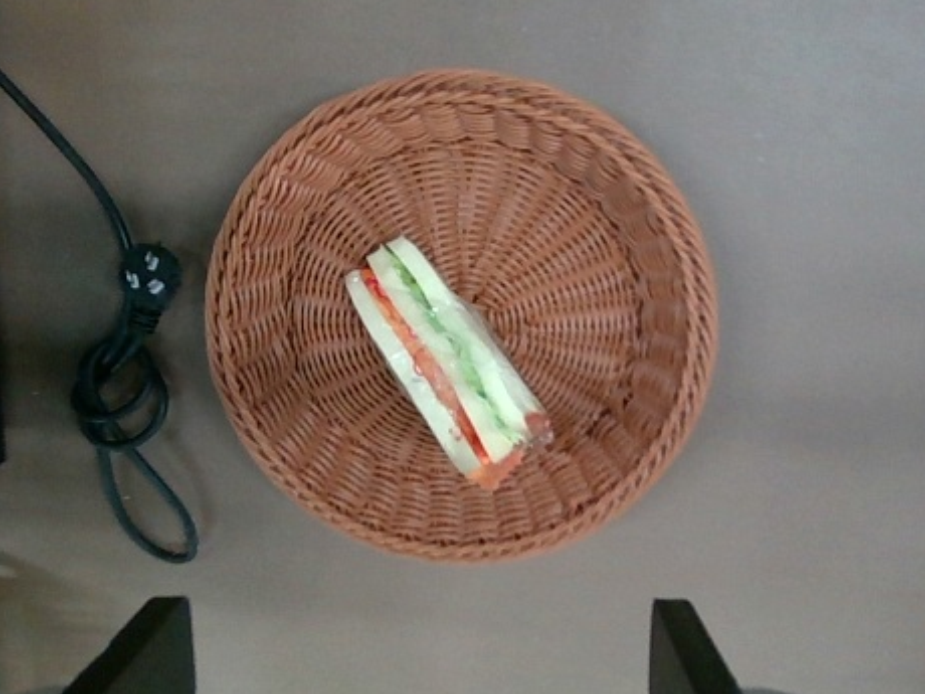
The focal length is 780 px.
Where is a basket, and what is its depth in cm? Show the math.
Location: (602, 226)
Edges: (206, 315), (716, 315)
Size in pixels = 716 - 206 = 510 px
Actual size ≈ 28.9 cm
Distance from the camera = focal length × actual size / size in pixels = 780 × 28.9 / 510 = 44.2 cm
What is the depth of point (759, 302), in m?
0.49
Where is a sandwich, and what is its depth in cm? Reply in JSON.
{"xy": [443, 361], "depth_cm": 41.3}
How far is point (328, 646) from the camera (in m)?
0.58
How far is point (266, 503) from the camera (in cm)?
54.5
